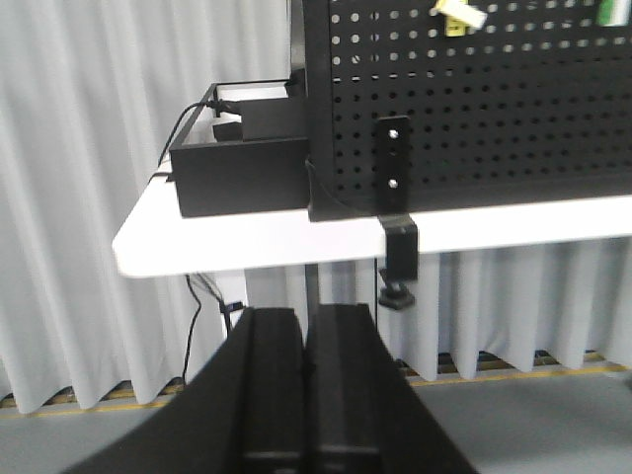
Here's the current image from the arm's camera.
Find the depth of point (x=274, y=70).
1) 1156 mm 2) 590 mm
1

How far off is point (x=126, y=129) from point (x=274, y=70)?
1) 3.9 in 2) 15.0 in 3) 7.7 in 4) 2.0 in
2

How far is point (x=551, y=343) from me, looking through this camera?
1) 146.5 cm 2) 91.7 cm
1

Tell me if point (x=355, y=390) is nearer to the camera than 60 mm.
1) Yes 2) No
2

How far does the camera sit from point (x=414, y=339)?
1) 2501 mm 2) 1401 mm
2

